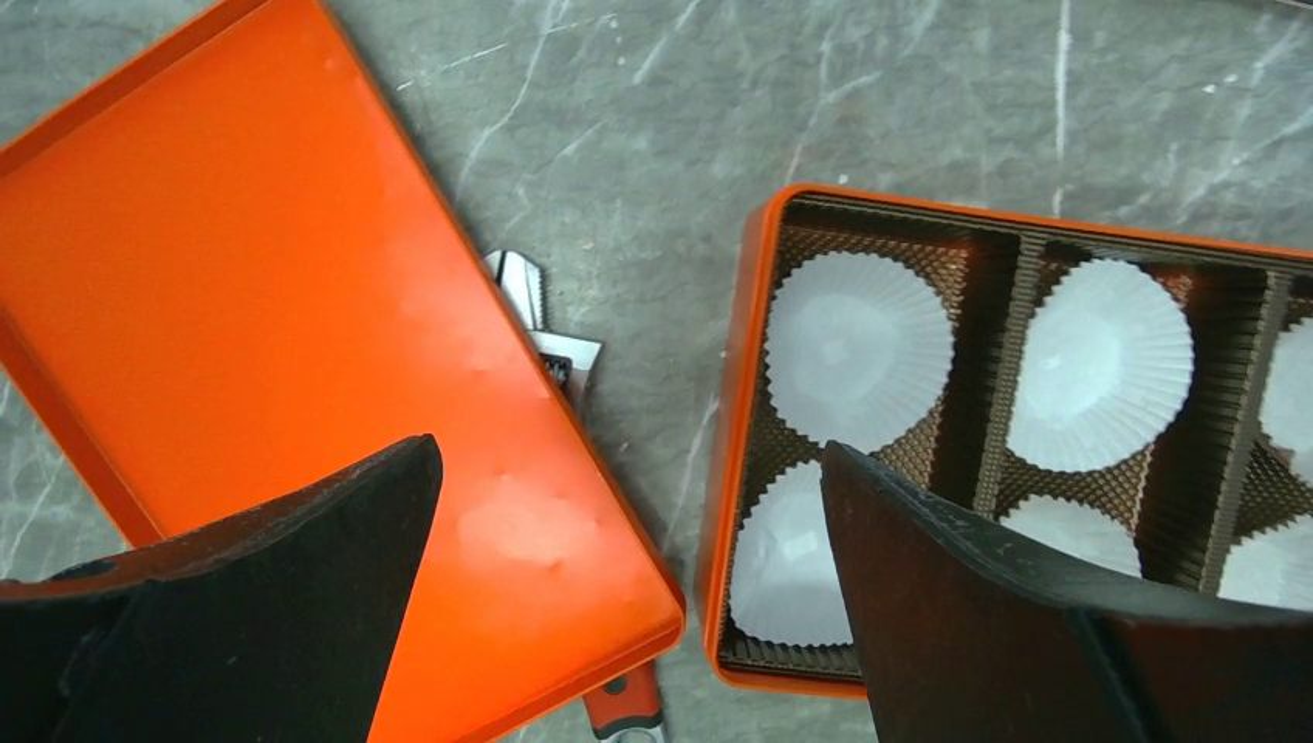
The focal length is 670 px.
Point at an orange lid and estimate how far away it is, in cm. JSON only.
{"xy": [257, 325], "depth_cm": 29.5}
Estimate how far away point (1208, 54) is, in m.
0.301
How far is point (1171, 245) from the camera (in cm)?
26.1
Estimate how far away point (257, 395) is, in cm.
29.9
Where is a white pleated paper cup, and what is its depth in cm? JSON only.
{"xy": [1109, 344], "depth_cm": 30.3}
